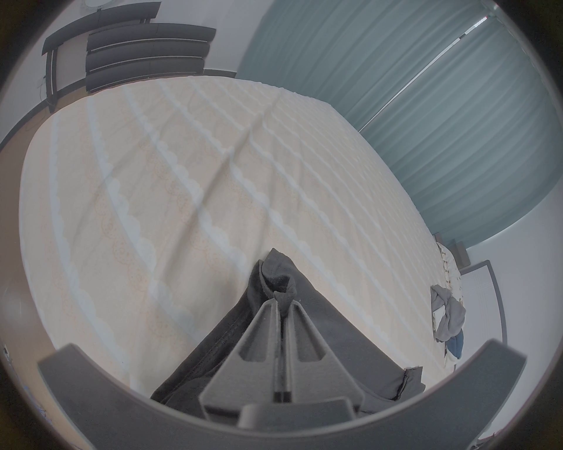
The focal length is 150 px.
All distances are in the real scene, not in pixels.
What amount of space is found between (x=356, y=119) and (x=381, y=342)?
5.077 ft

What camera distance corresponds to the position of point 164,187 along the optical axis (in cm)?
14.1

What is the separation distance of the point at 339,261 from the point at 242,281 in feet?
0.505

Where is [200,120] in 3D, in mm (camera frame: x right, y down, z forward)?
(-139, -182, 215)

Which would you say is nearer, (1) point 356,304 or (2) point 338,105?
(1) point 356,304

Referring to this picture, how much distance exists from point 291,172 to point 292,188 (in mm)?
37

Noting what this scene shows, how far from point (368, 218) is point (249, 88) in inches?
20.49

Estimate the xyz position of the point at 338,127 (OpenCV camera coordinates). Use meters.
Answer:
(0.285, -0.475, 0.637)

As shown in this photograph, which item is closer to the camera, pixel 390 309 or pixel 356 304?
pixel 356 304

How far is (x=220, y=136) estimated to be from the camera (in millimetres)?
220

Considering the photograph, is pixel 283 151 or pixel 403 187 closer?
pixel 283 151

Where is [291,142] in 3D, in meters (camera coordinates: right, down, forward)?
(0.025, -0.186, 0.318)

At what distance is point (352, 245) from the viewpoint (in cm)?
26.3

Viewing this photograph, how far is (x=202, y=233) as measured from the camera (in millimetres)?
145

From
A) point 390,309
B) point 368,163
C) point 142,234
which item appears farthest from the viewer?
point 368,163

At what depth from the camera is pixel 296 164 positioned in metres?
0.282

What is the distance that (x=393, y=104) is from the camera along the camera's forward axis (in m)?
0.862

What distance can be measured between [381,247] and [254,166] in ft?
1.084

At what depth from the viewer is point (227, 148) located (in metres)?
0.214

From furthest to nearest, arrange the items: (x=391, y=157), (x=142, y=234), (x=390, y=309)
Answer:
(x=391, y=157)
(x=390, y=309)
(x=142, y=234)

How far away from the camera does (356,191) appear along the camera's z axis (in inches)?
14.70

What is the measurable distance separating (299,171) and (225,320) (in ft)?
0.848

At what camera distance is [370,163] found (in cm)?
62.0
